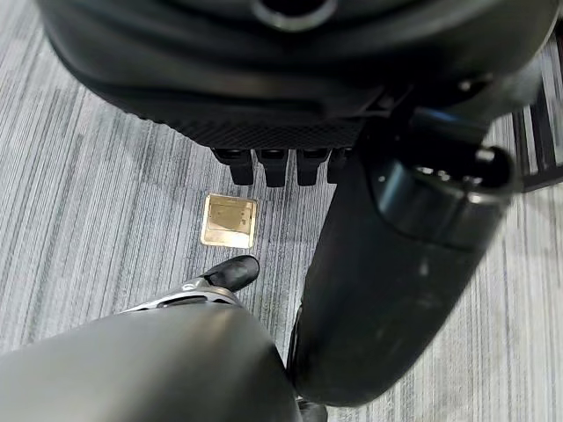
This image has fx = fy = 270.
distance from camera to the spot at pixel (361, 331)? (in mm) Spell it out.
fifty-eight millimetres
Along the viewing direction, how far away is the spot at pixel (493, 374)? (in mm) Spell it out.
six hundred fifty-two millimetres
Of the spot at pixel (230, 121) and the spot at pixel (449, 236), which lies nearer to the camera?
the spot at pixel (449, 236)
